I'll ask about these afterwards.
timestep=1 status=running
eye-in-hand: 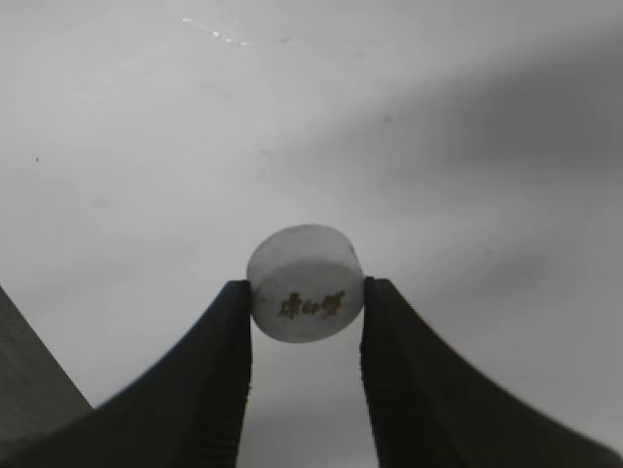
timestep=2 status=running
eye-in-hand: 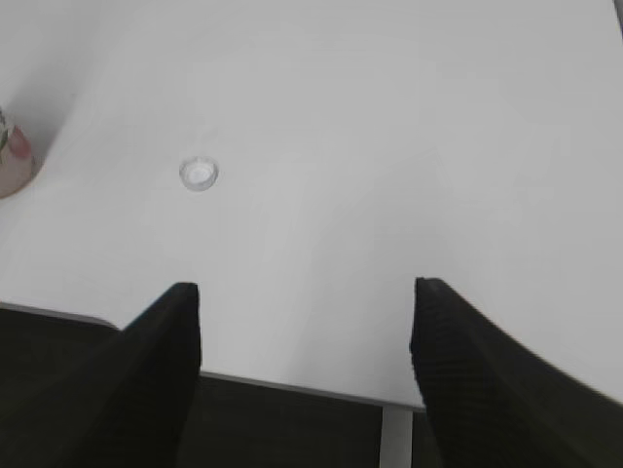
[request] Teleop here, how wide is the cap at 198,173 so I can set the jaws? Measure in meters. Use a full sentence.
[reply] A grasp on the cap at 198,173 requires a jaw opening of about 0.031 m.
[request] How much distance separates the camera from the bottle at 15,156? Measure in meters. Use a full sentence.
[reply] From the viewpoint of this photo, the bottle at 15,156 is 0.365 m away.
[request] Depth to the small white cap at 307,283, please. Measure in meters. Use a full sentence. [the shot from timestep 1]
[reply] The camera's distance to the small white cap at 307,283 comes out to 0.107 m.
